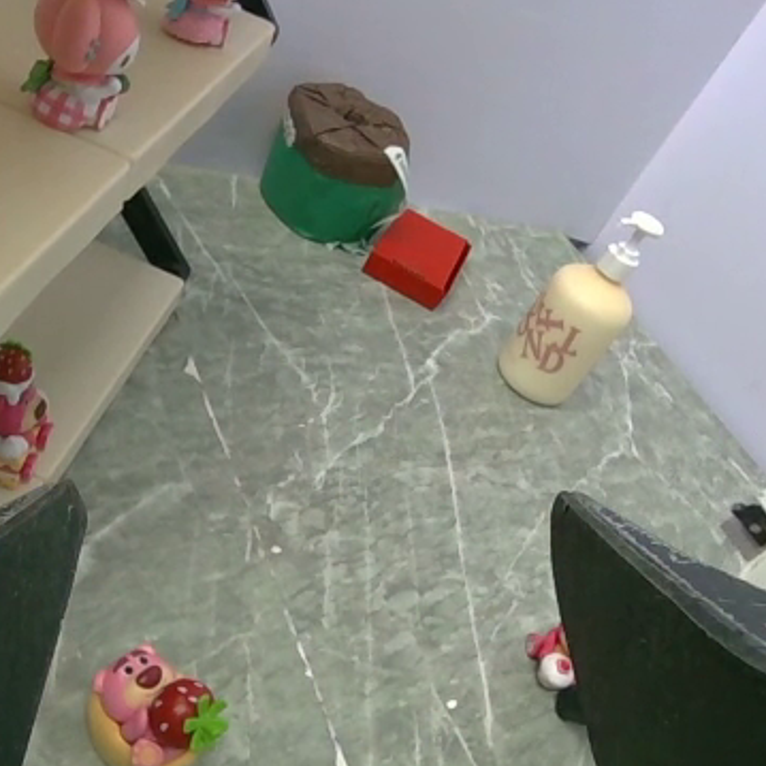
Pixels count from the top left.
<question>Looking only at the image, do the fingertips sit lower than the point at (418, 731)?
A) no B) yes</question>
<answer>A</answer>
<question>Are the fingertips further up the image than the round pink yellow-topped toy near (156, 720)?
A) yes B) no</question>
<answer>A</answer>
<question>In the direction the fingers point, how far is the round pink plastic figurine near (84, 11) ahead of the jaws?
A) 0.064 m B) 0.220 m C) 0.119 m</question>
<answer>B</answer>
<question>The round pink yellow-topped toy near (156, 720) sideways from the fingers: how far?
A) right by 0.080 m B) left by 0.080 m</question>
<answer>B</answer>
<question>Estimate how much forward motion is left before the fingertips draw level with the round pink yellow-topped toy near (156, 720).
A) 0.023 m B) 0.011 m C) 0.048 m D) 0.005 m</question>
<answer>C</answer>
